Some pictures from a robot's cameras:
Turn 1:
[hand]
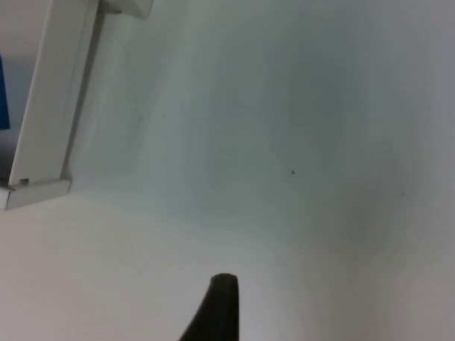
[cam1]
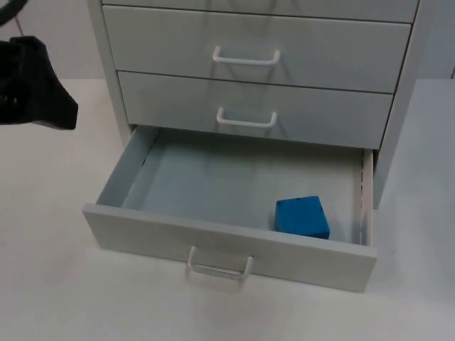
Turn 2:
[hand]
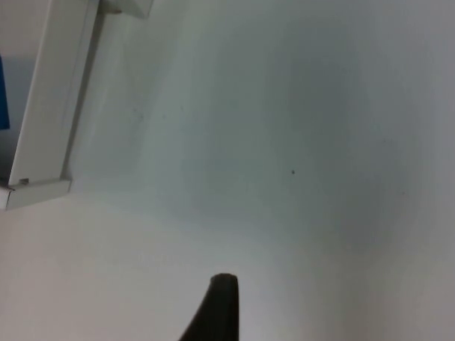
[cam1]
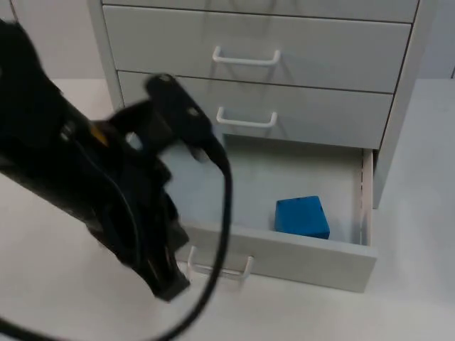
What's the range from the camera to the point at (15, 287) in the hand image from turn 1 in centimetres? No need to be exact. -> 32 centimeters
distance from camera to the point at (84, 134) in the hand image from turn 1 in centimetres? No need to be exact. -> 32 centimeters
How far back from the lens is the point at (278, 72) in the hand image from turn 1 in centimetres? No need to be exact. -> 32 centimeters
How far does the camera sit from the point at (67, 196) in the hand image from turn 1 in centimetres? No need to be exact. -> 32 centimeters
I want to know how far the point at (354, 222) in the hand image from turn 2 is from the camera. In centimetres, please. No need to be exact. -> 30 centimeters
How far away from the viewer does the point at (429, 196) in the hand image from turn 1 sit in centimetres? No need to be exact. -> 30 centimeters
